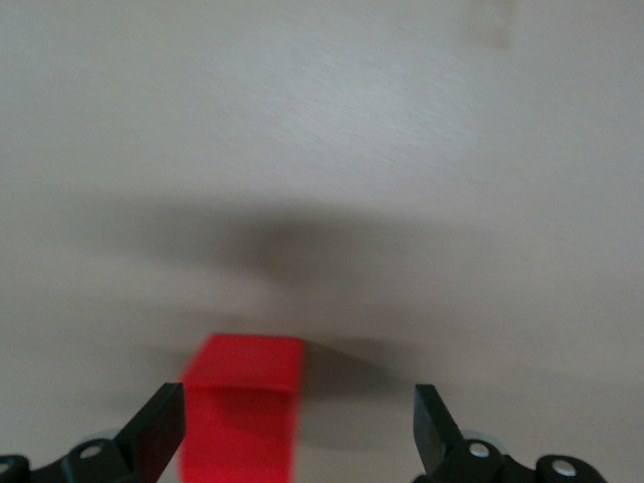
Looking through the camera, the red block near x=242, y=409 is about 0.160 metres away.
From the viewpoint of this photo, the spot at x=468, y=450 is 0.104 metres away.
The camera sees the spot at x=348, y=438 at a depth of 0.220 metres.
